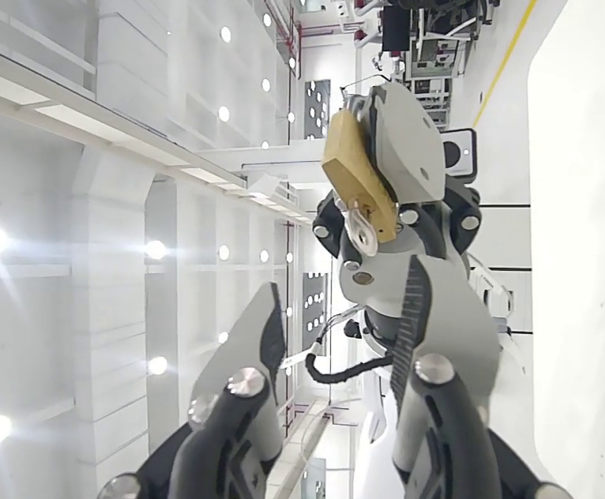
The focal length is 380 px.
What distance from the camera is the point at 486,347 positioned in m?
0.103

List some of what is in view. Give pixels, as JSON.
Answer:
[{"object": "silver key", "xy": [359, 234]}, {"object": "padlock", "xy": [355, 168]}]

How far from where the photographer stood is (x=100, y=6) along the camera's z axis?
4.169 m

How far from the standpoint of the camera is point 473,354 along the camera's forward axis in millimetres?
102

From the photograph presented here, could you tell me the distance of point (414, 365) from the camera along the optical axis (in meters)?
0.099

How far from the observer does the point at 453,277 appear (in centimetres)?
12.4

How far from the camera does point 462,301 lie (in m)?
0.115

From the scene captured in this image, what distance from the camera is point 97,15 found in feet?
13.662
